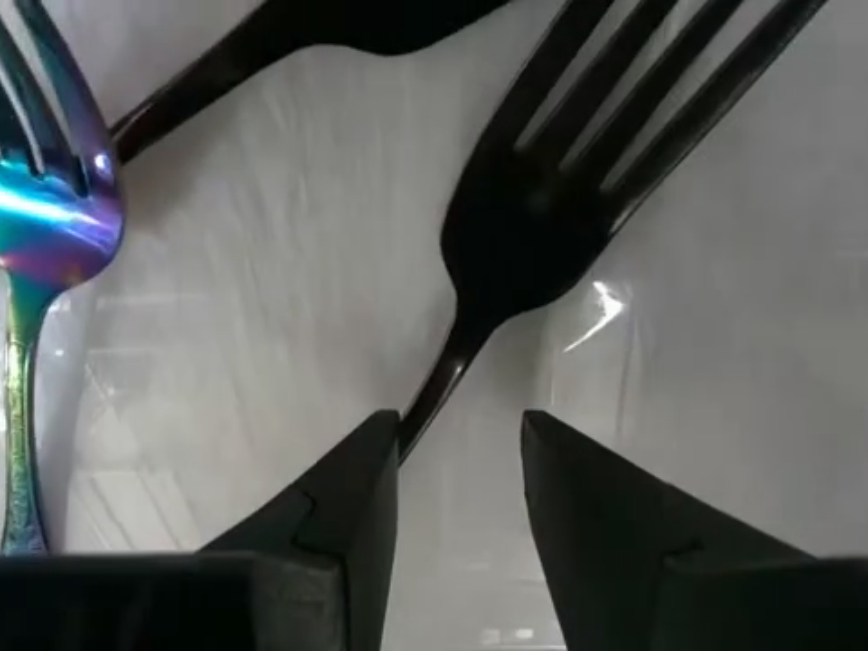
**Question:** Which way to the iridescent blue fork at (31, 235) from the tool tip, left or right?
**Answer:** It's left for the iridescent blue fork at (31, 235).

